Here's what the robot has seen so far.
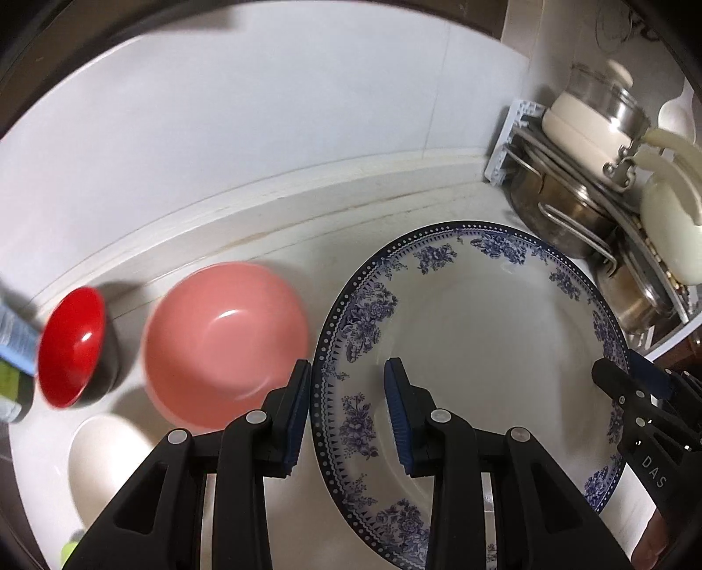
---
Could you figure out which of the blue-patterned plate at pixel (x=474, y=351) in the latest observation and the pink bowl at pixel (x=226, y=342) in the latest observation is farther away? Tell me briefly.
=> Probably the pink bowl.
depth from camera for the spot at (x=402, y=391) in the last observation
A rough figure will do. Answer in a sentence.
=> Its depth is about 9 cm.
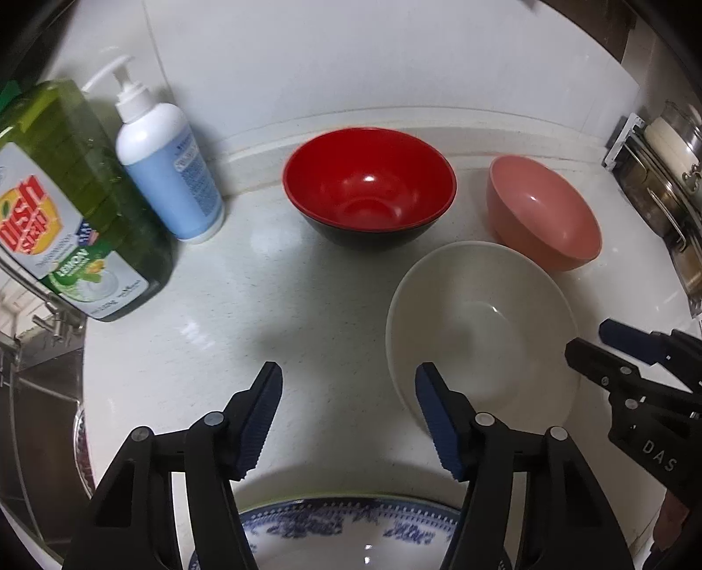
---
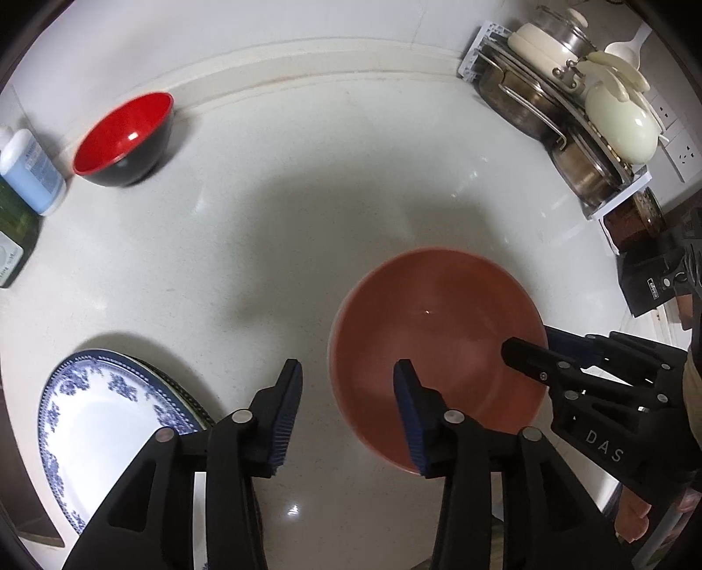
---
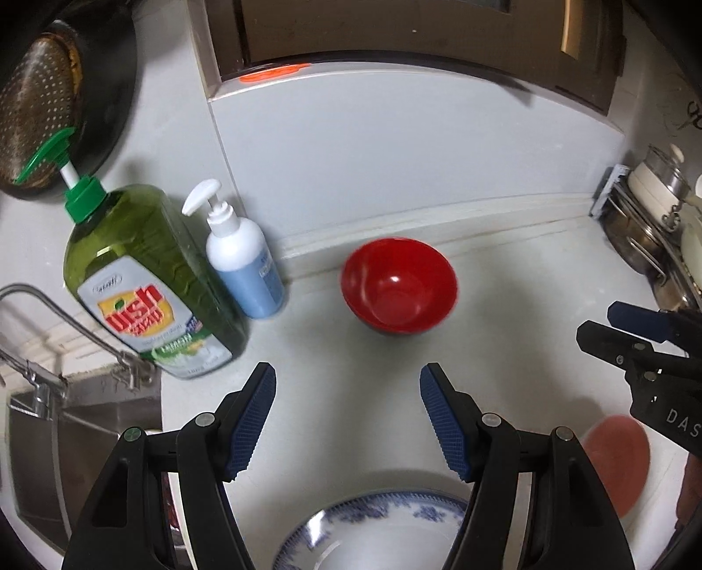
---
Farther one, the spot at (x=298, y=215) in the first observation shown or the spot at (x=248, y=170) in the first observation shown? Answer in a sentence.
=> That would be the spot at (x=298, y=215) in the first observation shown.
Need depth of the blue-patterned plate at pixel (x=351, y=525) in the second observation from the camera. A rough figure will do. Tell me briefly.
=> Looks like 11 cm.
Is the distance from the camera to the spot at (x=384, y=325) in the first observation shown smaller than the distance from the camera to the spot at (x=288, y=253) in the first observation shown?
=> Yep
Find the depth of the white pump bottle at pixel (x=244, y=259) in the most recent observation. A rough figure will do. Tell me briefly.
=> About 22 cm from the camera.
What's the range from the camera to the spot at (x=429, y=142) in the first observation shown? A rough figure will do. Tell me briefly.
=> Approximately 29 cm.
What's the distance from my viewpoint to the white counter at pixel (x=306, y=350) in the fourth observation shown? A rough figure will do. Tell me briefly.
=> 29 cm or so.
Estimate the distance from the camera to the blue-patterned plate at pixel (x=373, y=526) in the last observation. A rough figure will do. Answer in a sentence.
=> It's roughly 17 cm from the lens.
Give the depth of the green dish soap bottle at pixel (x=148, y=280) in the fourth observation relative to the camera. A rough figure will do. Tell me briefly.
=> 15 cm from the camera.
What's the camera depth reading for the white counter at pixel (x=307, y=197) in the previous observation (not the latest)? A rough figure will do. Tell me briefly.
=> Roughly 22 cm from the viewpoint.
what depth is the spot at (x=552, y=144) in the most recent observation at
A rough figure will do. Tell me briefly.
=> About 27 cm from the camera.
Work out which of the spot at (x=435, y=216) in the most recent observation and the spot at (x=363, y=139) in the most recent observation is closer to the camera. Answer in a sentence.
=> The spot at (x=363, y=139) in the most recent observation sits closer.
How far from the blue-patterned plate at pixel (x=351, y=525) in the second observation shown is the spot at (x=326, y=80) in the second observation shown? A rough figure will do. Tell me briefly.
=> approx 32 cm
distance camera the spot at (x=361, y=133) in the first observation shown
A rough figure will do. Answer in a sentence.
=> It's roughly 25 cm from the lens.
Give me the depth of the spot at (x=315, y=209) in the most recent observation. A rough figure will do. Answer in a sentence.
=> The camera is 29 cm from the spot at (x=315, y=209) in the most recent observation.
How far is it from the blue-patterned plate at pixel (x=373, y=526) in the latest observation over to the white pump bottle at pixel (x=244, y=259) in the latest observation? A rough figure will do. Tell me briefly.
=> Best guess: 27 cm.
